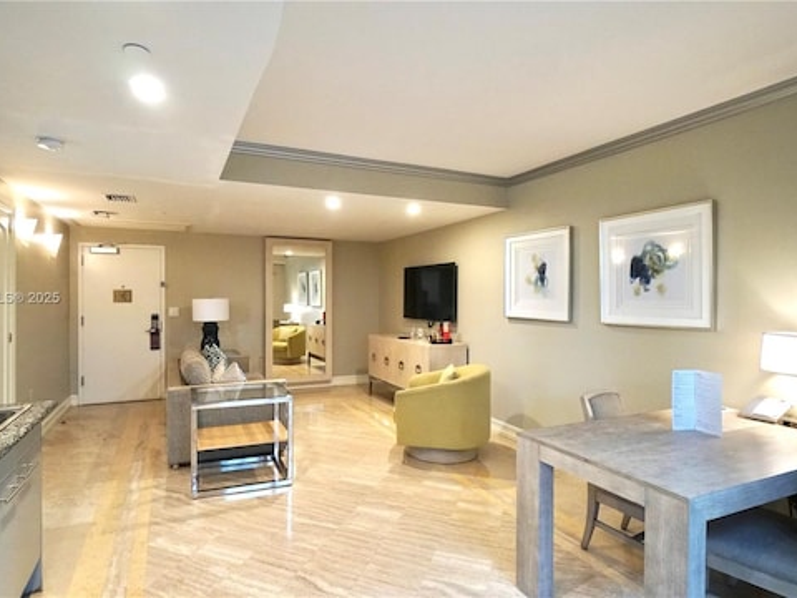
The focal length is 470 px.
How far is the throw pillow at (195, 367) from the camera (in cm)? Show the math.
Endpoints: (193, 348), (193, 385)
True span ≈ 32.1 cm
Span in pixels = 385 − 348 = 37 px
Distance from the camera = focal length × true span / span in pixels = 470 × 32.1 / 37 = 407.8 cm
